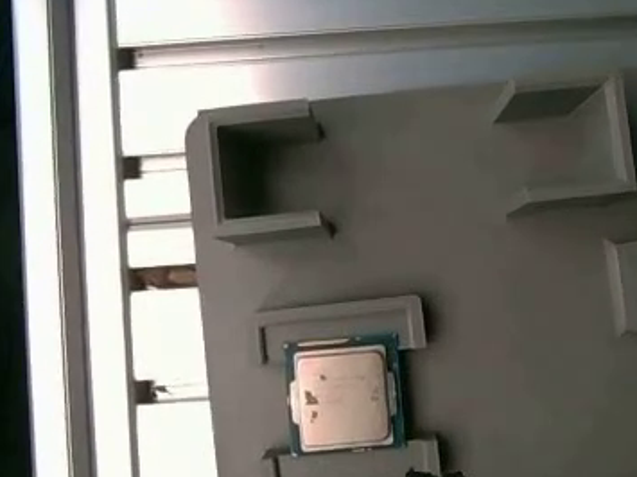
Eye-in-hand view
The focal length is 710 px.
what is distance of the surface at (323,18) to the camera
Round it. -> Somewhere near 26 cm.
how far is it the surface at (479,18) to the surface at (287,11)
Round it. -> Approximately 7 cm.
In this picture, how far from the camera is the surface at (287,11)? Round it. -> I'd estimate 26 cm.
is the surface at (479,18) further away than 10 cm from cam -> yes
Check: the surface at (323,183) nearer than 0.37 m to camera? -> yes
